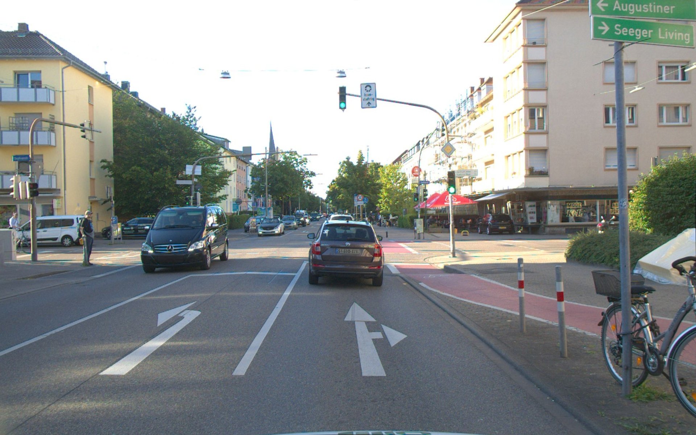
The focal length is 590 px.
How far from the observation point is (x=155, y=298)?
37.0 feet

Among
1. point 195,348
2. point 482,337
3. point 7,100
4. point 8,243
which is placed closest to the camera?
point 195,348

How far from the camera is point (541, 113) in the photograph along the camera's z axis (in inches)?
1569

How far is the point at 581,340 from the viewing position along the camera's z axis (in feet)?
22.8

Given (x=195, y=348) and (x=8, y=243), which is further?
(x=8, y=243)

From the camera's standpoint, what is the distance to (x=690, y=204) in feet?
51.4

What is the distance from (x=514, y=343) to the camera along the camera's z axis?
6.98 meters

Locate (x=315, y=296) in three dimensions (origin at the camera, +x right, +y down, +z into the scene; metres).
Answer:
(-0.76, 1.58, 11.72)

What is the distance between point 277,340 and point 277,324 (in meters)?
1.12

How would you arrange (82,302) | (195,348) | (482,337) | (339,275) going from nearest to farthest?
(195,348), (482,337), (82,302), (339,275)

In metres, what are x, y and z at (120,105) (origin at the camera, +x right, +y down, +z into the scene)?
(-21.60, -9.56, 54.21)

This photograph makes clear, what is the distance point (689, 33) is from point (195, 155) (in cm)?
4585

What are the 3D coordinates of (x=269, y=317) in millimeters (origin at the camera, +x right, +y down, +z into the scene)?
(-1294, 1518, 8986)

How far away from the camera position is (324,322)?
867 centimetres

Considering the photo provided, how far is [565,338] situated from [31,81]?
42970mm

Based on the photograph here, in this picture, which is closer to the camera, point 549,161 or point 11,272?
point 11,272

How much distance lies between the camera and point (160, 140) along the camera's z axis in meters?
47.0

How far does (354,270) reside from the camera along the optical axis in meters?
12.3

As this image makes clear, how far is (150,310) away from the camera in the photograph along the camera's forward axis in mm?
9712

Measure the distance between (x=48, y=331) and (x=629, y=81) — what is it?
4021cm

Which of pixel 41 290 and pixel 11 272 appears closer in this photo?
pixel 41 290

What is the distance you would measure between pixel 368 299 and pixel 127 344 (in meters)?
5.20

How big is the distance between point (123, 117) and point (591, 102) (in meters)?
39.3
